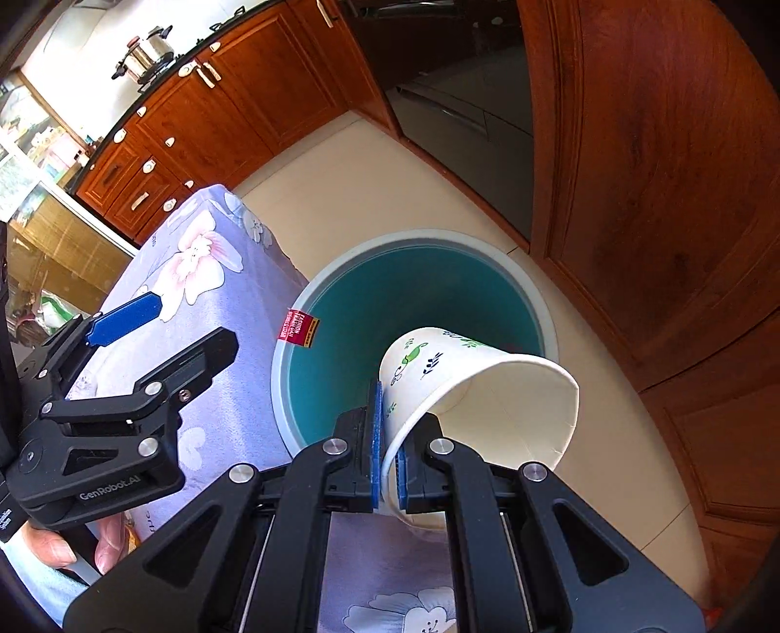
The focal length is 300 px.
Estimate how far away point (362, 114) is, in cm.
107.8
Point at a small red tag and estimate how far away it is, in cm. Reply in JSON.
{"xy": [298, 330], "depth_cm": 27.2}
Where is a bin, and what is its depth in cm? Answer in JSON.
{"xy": [542, 313], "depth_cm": 19.1}
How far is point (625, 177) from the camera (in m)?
0.223
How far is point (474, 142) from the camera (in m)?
0.505
